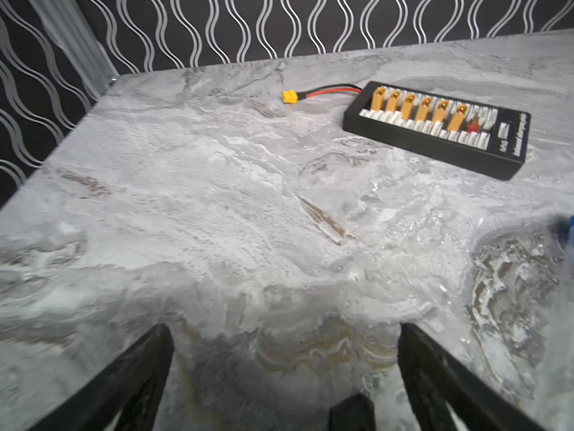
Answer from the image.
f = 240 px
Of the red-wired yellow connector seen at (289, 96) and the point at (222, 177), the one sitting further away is the red-wired yellow connector seen at (289, 96).
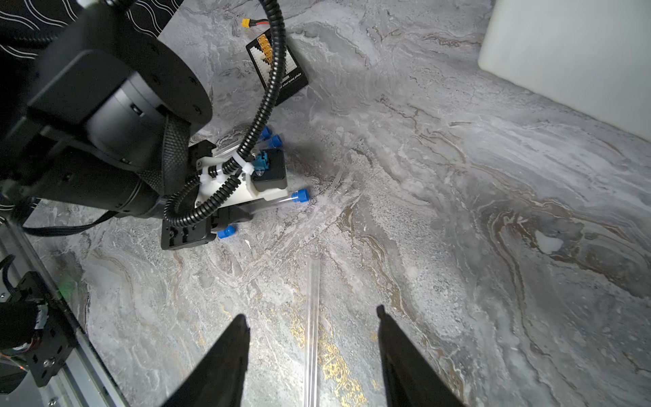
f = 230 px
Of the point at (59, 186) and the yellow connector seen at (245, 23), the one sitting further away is the yellow connector seen at (245, 23).
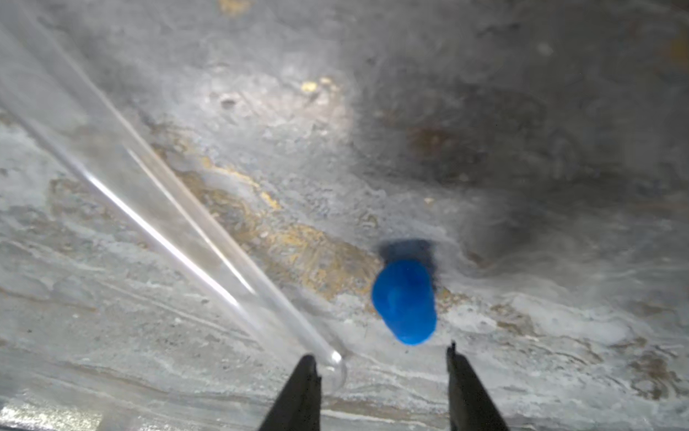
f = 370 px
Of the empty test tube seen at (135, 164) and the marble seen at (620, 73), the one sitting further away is the empty test tube.
